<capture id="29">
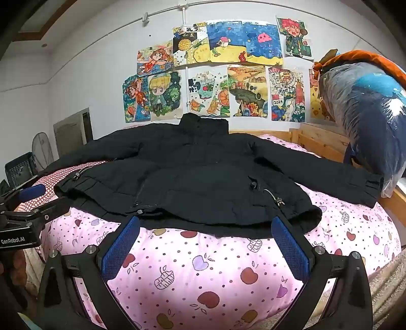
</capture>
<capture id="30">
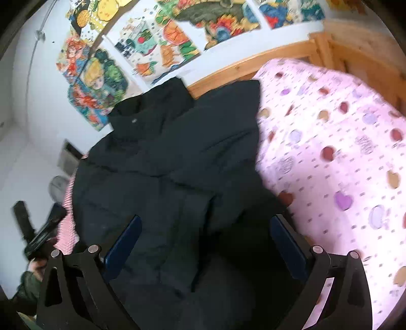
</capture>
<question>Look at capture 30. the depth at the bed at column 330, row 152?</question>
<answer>~11.7 cm</answer>
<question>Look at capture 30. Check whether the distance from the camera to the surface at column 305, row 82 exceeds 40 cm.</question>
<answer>nope</answer>
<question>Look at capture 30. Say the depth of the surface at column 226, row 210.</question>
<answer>~15.0 cm</answer>
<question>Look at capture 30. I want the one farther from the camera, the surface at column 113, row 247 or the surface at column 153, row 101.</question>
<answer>the surface at column 153, row 101</answer>
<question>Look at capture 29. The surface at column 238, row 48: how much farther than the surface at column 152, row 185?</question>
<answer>~53.7 cm</answer>
